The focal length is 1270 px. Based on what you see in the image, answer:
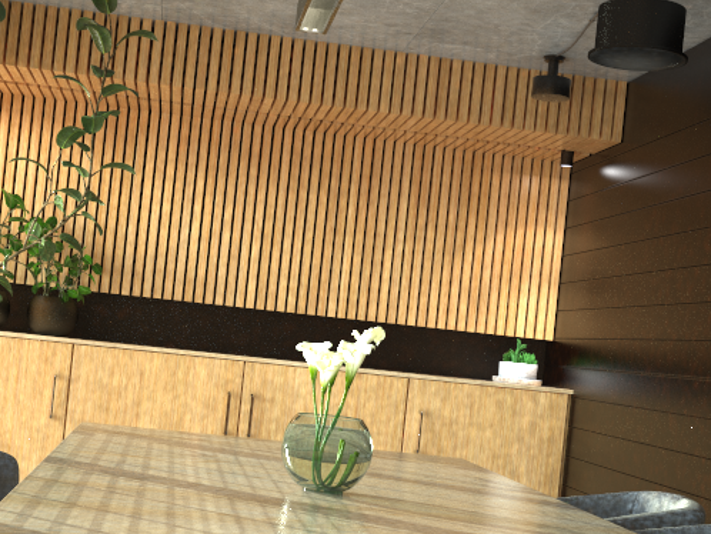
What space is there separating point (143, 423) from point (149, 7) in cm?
291

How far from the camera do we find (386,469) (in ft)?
16.6

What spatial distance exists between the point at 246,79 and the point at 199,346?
90.3 inches

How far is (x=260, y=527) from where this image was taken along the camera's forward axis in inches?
121

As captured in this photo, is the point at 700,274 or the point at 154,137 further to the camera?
the point at 154,137

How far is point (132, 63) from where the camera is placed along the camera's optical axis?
28.4 feet

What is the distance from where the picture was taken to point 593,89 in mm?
9166

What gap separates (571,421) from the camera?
945 cm

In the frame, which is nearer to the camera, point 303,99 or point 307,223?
point 303,99

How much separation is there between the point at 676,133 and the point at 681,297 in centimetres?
111

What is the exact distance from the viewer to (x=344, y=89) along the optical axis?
8845 millimetres

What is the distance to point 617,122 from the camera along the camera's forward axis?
9.12 m

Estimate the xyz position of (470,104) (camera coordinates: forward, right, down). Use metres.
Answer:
(9.00, 0.80, -1.13)

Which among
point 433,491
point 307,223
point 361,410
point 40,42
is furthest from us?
point 307,223

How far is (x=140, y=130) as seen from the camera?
9.75m

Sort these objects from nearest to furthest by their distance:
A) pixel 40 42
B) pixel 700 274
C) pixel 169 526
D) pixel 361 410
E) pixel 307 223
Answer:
pixel 169 526 < pixel 700 274 < pixel 40 42 < pixel 361 410 < pixel 307 223

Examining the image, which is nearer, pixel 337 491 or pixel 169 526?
pixel 169 526

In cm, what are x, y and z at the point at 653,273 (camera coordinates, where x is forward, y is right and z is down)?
(821, 191, 4)

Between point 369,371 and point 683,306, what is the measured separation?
2529 mm

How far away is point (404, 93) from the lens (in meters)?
8.90

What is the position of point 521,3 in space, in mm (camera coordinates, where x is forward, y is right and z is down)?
(7470, 961, -1523)

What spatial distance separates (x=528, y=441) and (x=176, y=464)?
5.47 meters

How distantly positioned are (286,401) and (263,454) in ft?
13.4
